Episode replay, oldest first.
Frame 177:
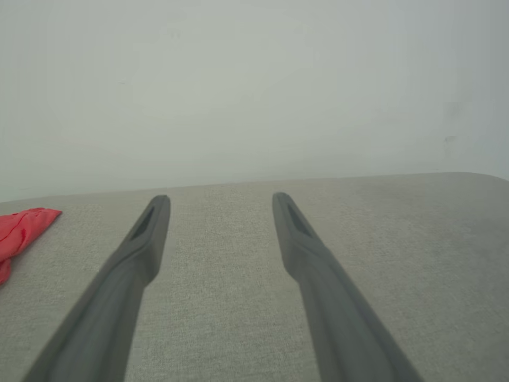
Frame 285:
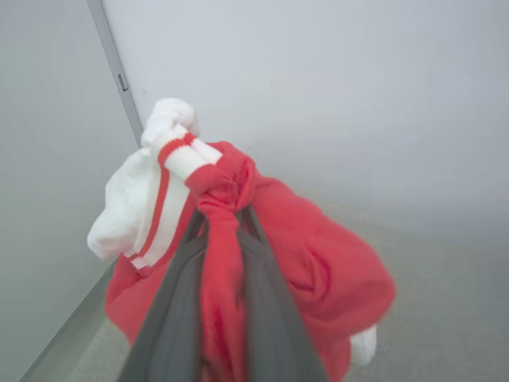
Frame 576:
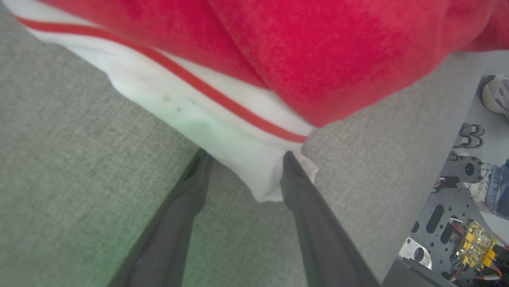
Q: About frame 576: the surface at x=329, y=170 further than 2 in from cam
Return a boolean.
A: True
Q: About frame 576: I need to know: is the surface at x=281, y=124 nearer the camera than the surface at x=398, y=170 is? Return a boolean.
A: True
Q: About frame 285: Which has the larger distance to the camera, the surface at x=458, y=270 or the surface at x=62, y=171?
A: The surface at x=62, y=171
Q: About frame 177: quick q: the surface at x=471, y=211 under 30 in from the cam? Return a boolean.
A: True
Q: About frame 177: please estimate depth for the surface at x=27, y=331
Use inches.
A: ~7.9 in
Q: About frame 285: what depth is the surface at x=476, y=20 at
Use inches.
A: ~12.5 in
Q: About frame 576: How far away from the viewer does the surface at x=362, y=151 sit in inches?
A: ~4.2 in
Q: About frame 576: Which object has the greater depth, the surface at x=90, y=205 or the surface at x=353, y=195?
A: The surface at x=353, y=195
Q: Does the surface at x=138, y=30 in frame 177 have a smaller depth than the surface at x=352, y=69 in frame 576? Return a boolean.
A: False
